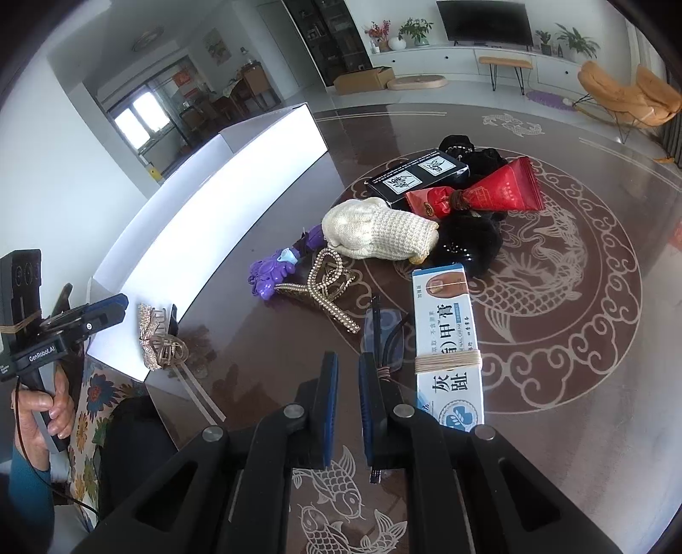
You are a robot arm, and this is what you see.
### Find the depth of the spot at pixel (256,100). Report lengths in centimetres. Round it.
Roughly 322 centimetres.

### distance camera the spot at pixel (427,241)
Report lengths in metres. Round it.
Roughly 0.20 metres.

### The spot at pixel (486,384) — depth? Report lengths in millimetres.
The depth is 157 millimetres.

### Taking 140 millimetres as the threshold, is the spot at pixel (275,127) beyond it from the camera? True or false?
true

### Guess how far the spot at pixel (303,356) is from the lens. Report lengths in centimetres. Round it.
22 centimetres from the camera.

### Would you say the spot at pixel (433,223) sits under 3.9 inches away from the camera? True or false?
false

